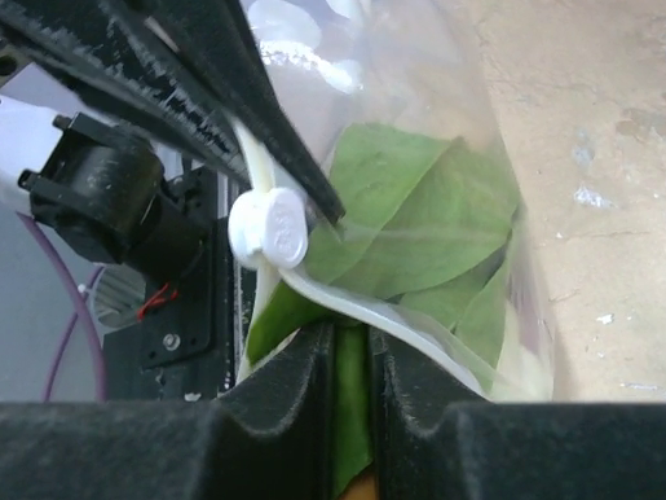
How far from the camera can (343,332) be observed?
0.379 ft

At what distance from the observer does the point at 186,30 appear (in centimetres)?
9.2

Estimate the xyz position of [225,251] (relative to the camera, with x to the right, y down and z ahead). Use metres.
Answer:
(-0.093, 0.002, 0.447)

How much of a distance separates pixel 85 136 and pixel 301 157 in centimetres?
29.1

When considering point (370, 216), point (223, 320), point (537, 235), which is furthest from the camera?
point (223, 320)

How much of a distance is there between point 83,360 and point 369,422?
42.6cm

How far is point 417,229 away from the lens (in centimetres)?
13.8

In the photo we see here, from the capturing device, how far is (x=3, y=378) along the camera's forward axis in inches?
19.28

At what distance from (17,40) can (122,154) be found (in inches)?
9.87

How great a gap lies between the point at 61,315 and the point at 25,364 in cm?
5.4

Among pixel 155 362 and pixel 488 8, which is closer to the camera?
pixel 155 362

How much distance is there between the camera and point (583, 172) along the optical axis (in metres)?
0.347

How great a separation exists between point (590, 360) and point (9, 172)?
0.373 meters

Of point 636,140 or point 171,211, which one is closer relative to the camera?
point 636,140

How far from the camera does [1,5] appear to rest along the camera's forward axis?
0.271 ft

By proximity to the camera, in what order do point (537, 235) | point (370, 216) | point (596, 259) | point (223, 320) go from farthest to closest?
point (223, 320), point (537, 235), point (596, 259), point (370, 216)

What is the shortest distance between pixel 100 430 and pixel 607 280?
12.91 inches

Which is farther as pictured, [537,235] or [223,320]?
[223,320]

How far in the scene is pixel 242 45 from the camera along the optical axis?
0.324 feet

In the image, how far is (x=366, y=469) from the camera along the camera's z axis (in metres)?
0.097

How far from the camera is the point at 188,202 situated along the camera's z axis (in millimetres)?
491

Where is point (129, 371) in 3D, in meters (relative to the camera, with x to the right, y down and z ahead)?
(-0.168, 0.100, 0.425)

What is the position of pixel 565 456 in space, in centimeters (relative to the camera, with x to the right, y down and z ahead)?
(1.5, 1.3, 3.2)
